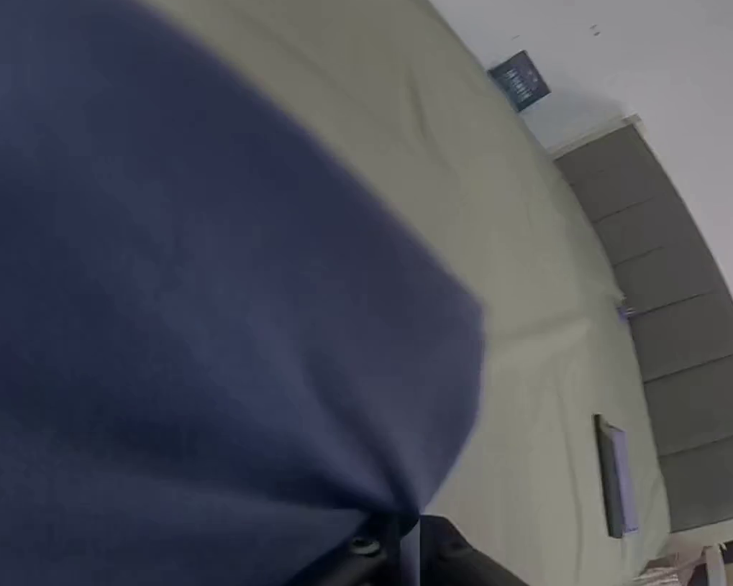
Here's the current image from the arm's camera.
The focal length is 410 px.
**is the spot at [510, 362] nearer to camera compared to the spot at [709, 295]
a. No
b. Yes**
b

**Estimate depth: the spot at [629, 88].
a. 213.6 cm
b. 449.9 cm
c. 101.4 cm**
c

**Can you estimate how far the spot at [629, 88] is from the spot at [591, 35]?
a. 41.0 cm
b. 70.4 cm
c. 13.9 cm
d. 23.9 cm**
d

